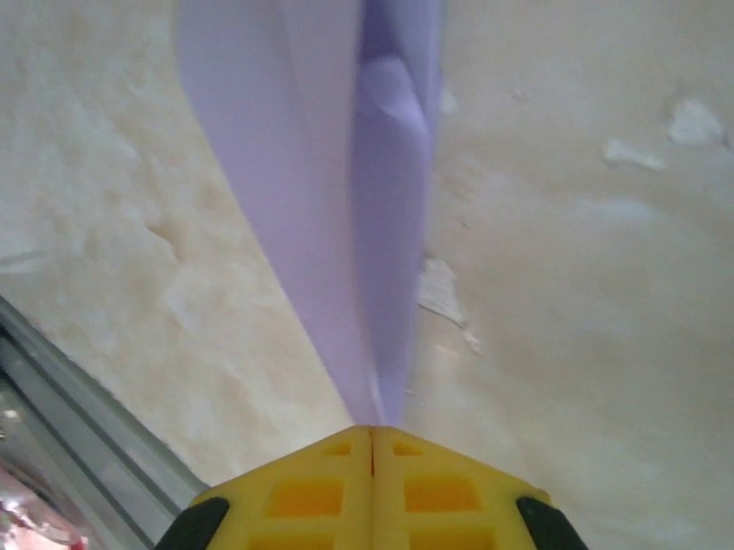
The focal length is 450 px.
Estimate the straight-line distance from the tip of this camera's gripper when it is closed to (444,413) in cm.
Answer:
2.3

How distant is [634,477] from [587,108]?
7.1 centimetres

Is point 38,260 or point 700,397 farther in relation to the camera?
point 38,260

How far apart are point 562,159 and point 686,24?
2.8 cm

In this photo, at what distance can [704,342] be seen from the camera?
77 mm

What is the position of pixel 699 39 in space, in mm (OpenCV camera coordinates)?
(55, -40, 74)

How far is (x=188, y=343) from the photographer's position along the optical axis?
167 mm

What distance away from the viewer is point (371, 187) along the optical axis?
0.103 metres

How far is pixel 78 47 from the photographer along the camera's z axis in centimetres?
19.5

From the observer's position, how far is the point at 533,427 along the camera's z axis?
95mm

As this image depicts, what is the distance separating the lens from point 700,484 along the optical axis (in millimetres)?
79

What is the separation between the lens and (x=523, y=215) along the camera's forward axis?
93 mm

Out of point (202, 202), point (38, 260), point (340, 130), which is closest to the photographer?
point (340, 130)

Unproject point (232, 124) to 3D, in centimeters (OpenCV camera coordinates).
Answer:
(-4.1, -4.7, 13.6)

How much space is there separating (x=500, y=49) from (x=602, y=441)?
8.2 centimetres

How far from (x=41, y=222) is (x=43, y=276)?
29 mm

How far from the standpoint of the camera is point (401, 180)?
10.0 cm

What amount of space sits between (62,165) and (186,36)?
0.110 meters

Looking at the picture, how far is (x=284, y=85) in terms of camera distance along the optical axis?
4.70 inches

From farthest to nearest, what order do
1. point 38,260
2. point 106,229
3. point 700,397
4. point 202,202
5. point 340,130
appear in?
point 38,260
point 106,229
point 202,202
point 340,130
point 700,397

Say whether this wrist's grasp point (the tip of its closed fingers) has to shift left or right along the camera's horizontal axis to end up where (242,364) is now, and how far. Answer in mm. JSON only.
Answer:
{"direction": "left", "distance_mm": 42}

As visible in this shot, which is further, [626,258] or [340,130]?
[340,130]

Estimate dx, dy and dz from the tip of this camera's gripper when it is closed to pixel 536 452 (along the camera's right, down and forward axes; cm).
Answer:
(3.5, 0.1, 0.2)

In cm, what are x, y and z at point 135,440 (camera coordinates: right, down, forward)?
(-10.3, 7.1, 19.8)

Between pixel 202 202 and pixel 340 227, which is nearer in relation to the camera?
pixel 340 227

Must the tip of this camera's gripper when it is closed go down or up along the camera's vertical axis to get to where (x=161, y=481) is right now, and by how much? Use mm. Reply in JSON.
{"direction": "down", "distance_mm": 50}

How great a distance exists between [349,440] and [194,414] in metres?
0.108
